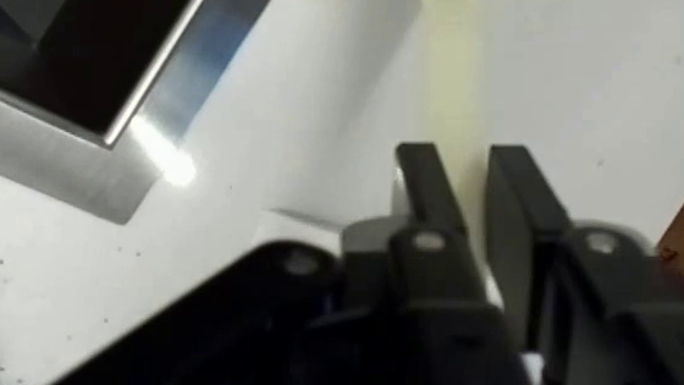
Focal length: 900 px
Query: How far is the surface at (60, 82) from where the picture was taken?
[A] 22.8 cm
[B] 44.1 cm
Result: A
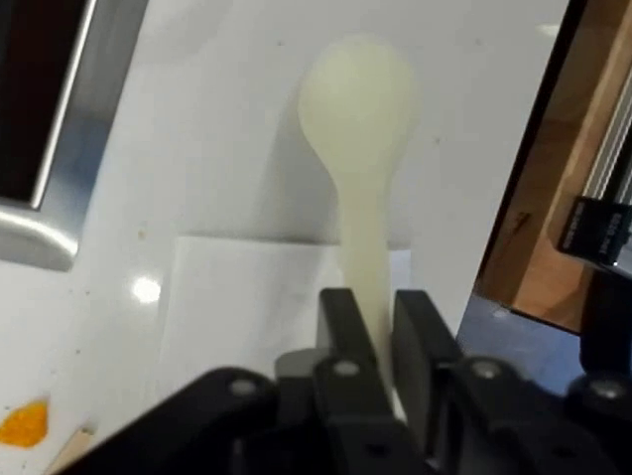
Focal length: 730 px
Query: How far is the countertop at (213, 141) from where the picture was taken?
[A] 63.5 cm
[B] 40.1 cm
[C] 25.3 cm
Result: C
